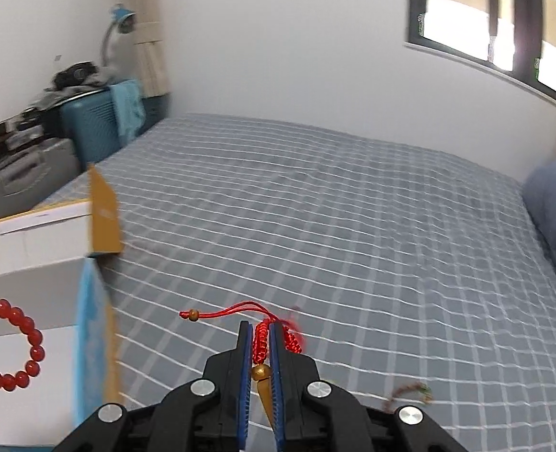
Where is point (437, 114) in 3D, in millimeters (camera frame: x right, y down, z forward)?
(579, -421, 910)

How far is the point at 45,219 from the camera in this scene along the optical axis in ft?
1.513

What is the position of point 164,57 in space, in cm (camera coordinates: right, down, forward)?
(-48.2, -76.2, 108.7)

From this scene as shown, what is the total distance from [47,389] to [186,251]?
0.348 m

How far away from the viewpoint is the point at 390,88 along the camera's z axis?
928mm

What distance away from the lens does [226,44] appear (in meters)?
1.014

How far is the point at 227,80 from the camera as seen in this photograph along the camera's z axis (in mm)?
1095

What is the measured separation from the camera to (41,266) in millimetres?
281

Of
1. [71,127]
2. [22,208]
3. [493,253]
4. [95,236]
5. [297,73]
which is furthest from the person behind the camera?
[297,73]

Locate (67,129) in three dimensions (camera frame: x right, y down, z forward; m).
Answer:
(-0.743, -0.374, 0.821)

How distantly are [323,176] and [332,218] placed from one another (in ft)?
0.709

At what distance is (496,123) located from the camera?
828mm

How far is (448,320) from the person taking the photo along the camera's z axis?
16.27 inches

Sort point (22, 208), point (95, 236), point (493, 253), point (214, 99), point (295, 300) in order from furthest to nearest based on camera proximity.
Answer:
point (214, 99), point (22, 208), point (493, 253), point (295, 300), point (95, 236)

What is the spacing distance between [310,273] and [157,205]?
412 millimetres

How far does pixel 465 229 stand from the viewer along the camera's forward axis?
2.184 ft

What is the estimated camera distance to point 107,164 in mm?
885

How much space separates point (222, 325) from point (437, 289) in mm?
386

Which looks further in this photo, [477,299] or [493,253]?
[493,253]

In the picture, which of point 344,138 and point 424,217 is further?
point 344,138

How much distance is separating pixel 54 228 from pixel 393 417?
2.079 ft

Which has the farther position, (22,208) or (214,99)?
(214,99)

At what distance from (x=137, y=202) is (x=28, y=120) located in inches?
24.24
